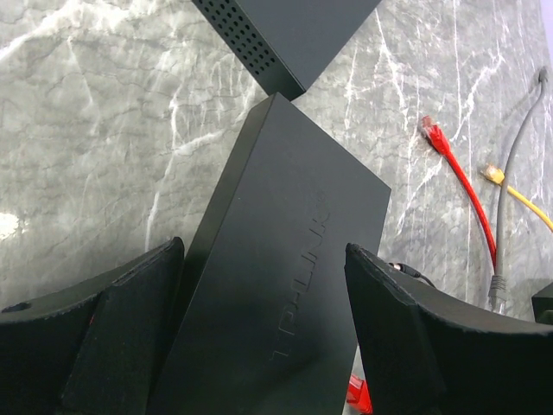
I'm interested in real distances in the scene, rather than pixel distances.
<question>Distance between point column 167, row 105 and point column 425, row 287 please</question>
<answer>134 mm</answer>
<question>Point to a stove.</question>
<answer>not in view</answer>
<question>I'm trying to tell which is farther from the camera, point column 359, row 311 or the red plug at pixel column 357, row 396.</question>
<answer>the red plug at pixel column 357, row 396</answer>
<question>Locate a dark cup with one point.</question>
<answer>can't see any dark cup</answer>
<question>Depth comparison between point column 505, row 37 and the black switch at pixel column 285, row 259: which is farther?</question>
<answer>point column 505, row 37</answer>
